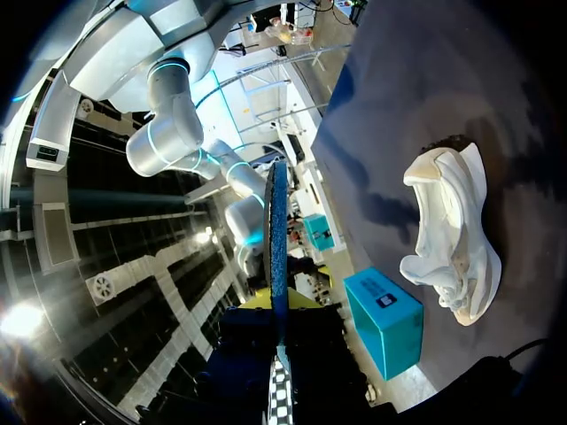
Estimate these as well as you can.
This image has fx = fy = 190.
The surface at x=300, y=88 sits 246 centimeters from the camera.
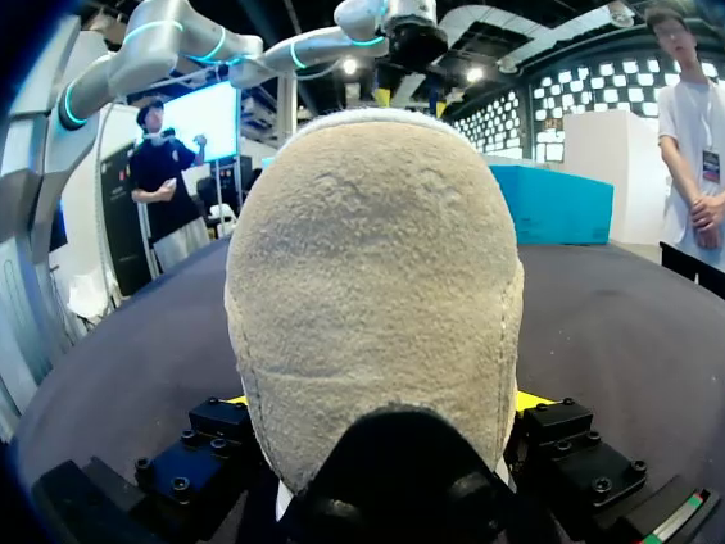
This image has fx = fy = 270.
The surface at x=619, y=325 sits 16 centimeters from the camera.
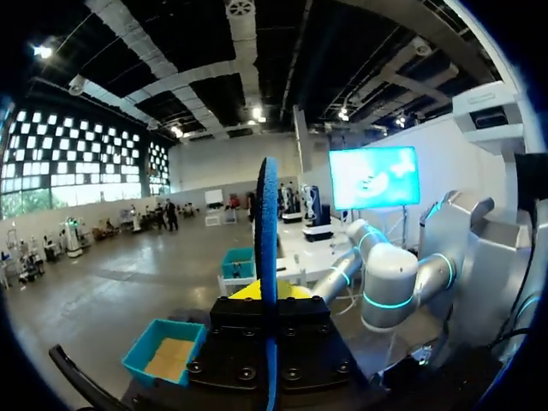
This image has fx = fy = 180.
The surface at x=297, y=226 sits 573 centimeters from the camera.
